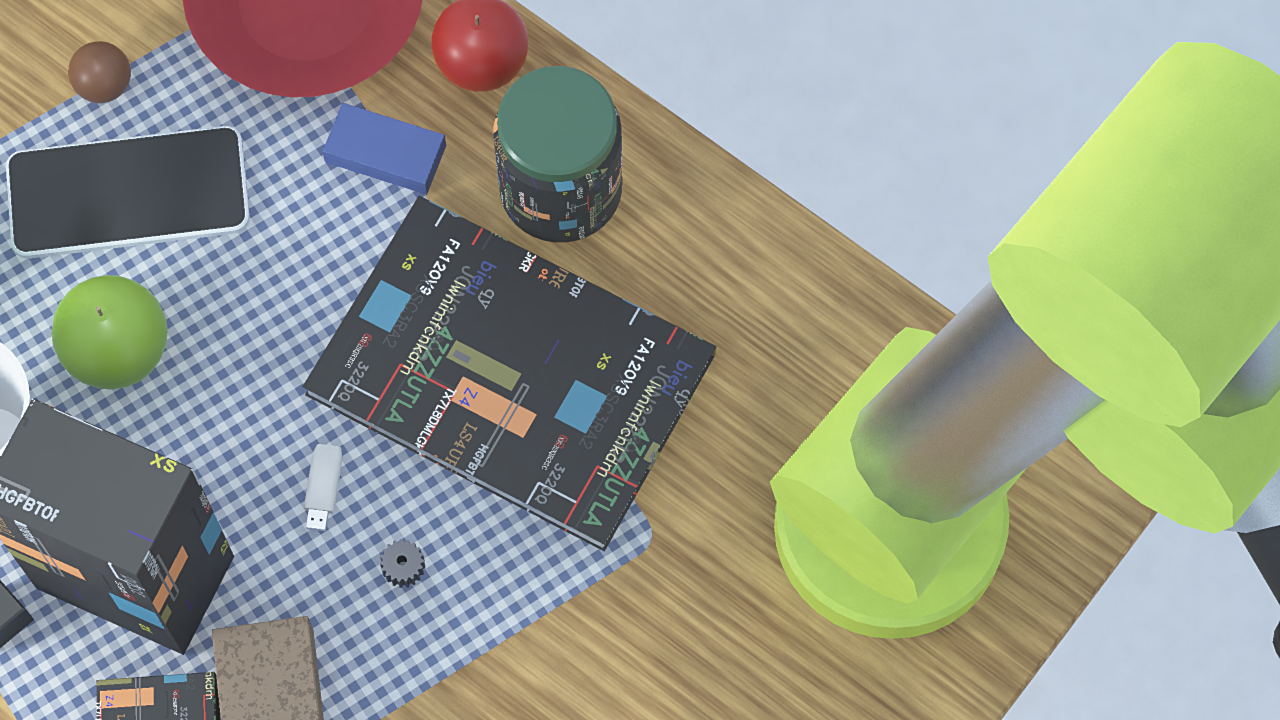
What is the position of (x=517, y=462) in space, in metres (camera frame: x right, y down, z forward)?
(-0.075, 0.063, 1.852)

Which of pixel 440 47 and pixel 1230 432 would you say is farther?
pixel 440 47

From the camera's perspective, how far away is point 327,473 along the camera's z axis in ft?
6.101

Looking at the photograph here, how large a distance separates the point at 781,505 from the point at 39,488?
423mm

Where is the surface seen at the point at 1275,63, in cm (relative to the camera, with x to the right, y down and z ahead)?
(57.6, -26.9, 273.3)

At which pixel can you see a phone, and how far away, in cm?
(127, 192), 192.1 cm

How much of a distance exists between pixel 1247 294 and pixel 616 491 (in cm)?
70.8

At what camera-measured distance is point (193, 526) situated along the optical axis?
172.8cm

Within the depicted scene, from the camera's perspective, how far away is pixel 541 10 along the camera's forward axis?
2750mm

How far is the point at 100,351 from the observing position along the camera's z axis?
6.007ft

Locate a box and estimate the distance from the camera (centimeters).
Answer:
(110, 526), 166.5 centimeters

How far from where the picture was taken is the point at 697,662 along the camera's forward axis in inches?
72.00

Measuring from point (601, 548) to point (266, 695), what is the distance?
22.4cm

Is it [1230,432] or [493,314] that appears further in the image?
[493,314]

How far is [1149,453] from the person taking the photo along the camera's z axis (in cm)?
138.1

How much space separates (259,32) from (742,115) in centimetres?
82.7

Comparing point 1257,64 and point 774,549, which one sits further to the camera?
point 774,549

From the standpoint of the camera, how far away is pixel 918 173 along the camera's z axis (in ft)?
8.850

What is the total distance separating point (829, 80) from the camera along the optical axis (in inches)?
107.38
